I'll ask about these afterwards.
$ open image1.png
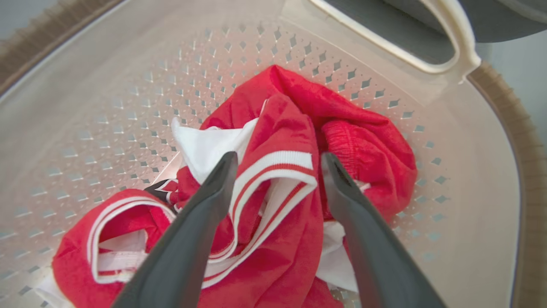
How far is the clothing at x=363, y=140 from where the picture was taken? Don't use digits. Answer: Fifteen centimetres
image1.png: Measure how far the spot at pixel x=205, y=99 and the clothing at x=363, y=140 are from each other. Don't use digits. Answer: Thirteen centimetres
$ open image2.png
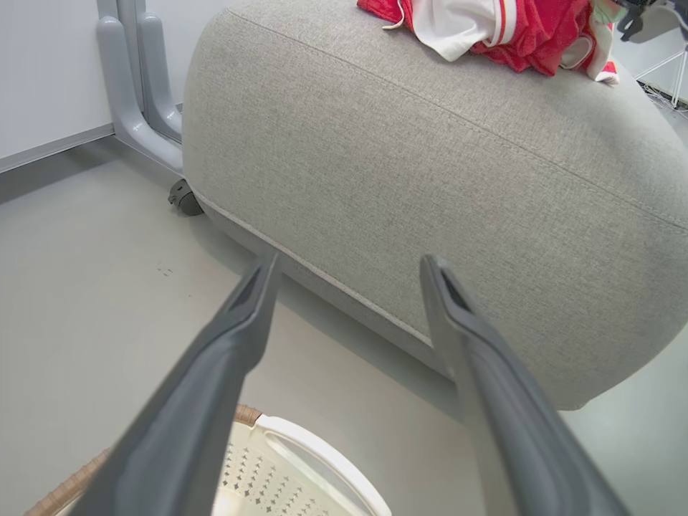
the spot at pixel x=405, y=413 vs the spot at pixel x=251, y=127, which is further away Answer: The spot at pixel x=405, y=413
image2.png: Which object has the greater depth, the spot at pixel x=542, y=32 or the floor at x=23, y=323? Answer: The floor at x=23, y=323
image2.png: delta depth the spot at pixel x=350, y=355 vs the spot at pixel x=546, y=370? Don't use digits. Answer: Fifteen centimetres
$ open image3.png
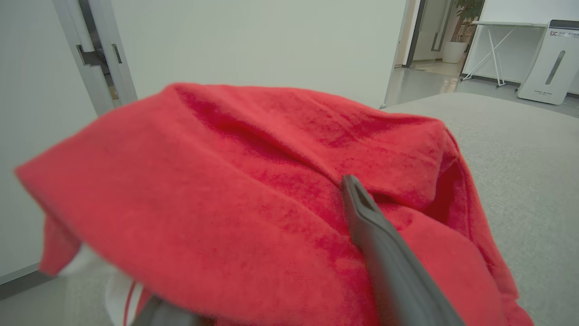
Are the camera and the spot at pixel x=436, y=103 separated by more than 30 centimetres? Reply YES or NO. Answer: YES
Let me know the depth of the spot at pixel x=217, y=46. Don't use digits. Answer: Fifty-two centimetres
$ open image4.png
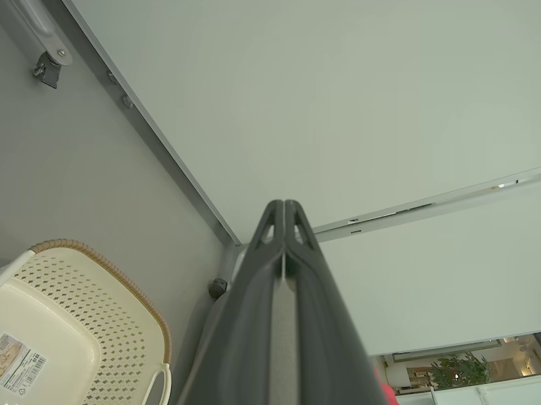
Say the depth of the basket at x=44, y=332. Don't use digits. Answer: Forty-four centimetres
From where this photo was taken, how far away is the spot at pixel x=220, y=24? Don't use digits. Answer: Fifty-eight centimetres
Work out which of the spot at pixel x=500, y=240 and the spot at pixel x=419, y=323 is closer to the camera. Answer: The spot at pixel x=500, y=240
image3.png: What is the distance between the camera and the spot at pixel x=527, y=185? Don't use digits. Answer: Twenty-six centimetres
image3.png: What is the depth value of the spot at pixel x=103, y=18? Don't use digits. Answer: Thirty-nine centimetres
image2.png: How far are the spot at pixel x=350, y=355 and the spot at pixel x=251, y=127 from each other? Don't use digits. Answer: Thirty-one centimetres
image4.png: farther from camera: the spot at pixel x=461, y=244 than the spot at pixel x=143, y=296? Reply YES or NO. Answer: YES
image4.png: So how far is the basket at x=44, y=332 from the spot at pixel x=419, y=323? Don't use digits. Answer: One hundred thirty-five centimetres
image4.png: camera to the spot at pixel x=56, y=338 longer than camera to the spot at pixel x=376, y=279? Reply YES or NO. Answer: NO
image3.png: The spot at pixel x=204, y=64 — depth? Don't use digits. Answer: Fifty-two centimetres
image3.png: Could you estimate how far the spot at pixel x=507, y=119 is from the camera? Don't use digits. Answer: Forty-seven centimetres
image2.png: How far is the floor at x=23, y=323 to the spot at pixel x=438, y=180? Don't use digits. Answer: Forty-eight centimetres
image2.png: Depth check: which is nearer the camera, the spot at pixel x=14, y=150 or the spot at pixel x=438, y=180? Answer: The spot at pixel x=438, y=180
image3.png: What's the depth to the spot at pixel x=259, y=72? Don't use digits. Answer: Sixty-one centimetres
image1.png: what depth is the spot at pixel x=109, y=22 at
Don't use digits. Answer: Nine centimetres
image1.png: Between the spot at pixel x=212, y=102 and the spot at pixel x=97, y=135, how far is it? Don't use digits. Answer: Nine centimetres
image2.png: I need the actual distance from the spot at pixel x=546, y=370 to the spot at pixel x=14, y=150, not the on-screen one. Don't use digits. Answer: Seventy centimetres
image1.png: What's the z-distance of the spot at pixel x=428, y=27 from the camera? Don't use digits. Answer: Twenty-nine centimetres
